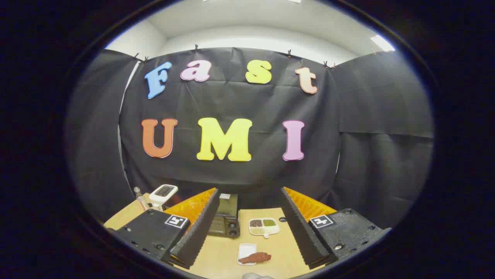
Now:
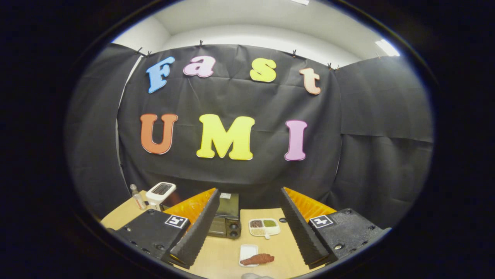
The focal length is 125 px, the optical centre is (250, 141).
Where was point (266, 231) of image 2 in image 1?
[265, 230]
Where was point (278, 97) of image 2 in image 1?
[274, 98]
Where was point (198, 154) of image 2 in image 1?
[198, 157]
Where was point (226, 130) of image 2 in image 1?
[225, 132]
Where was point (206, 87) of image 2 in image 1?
[203, 91]
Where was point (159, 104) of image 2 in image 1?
[158, 109]
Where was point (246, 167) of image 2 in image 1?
[245, 168]
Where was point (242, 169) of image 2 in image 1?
[241, 170]
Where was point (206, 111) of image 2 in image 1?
[204, 114]
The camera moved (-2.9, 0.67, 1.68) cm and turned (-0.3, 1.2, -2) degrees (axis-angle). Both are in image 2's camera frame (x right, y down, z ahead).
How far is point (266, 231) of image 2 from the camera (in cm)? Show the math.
Match in image 1: (265, 230)
Lens distortion: too large to triangulate
Estimated depth ≈ 45.8 cm
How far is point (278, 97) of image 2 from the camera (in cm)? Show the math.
Match in image 1: (274, 98)
Lens distortion: too large to triangulate
Estimated depth ≈ 78.9 cm
